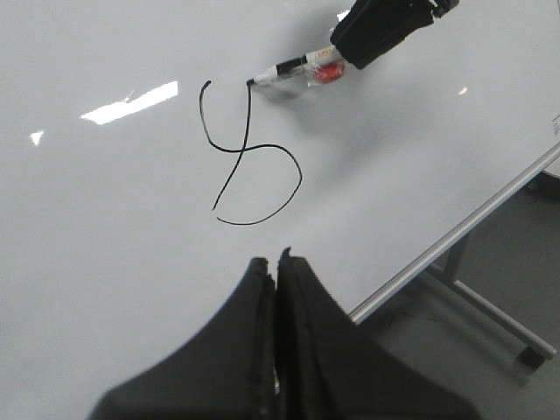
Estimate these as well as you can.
Input: If you stretched a string from the surface at [17, 17] straight to the surface at [396, 372], how long would it be? Roughly is fine.
Output: 34 centimeters.
Input: I'm trying to figure out if the surface at [396, 372] or the surface at [146, 54] is closer to the camera. Which?
Output: The surface at [396, 372].
Input: Would the surface at [295, 248] be farther from the viewpoint than the surface at [17, 17]?
Output: Yep.
Input: Give the depth of the surface at [533, 279] relative to the camera. Roughly is fine.
Output: 144 centimeters.
